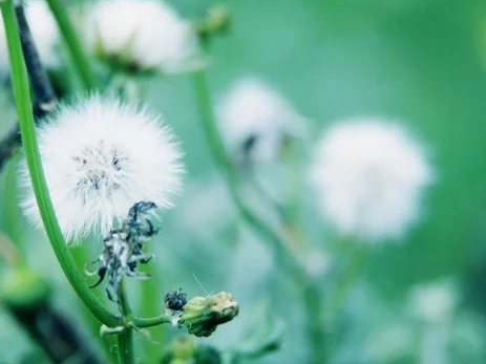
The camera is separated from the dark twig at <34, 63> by 252 mm.
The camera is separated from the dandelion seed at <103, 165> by 243 mm.
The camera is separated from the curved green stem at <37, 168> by 216 mm.
